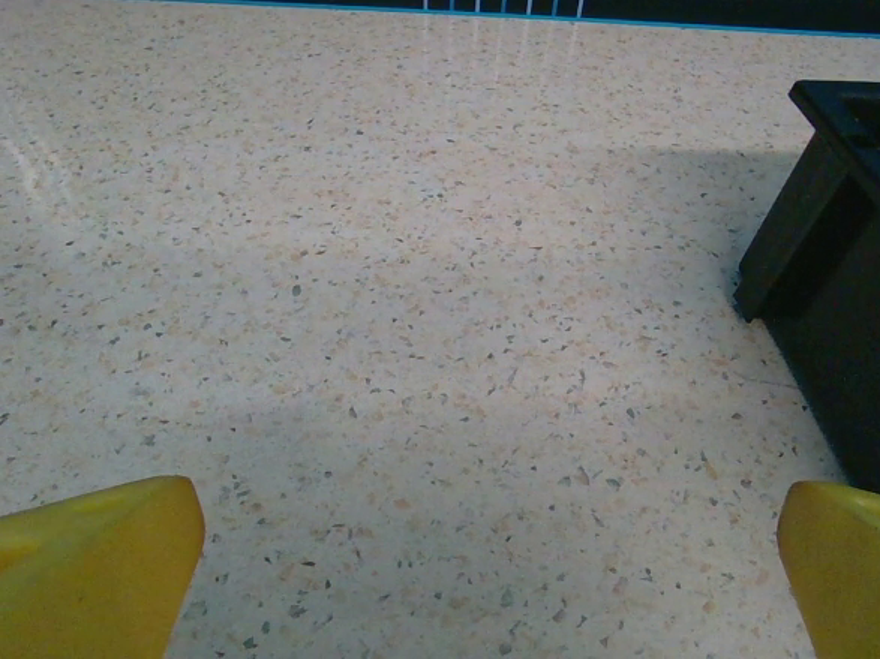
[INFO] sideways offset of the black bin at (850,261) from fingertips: 0.111 m right
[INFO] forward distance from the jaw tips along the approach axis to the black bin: 0.098 m
